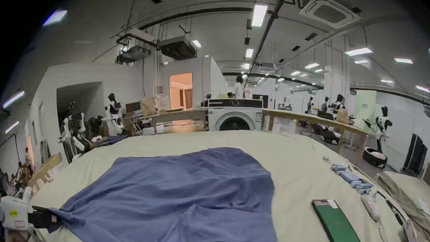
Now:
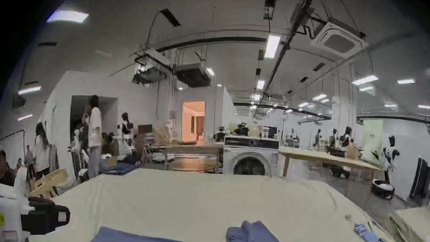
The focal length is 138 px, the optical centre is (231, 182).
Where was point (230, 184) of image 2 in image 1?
[212, 136]
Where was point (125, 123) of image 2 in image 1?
[112, 103]
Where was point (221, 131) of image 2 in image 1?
[208, 98]
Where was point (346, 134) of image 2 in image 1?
[338, 101]
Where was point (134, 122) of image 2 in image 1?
[121, 102]
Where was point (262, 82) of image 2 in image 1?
[251, 51]
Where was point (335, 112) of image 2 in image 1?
[327, 81]
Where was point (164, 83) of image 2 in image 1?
[149, 60]
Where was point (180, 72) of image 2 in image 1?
[165, 46]
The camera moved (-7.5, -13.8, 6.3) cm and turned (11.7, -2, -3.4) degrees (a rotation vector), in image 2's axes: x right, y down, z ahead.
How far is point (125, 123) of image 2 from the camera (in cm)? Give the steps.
Same point in image 1: (112, 103)
Lens distortion: too large to triangulate
Estimated depth ≈ 274.2 cm
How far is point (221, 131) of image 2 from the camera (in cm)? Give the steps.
Same point in image 1: (208, 98)
Lens distortion: too large to triangulate
Estimated depth ≈ 271.7 cm
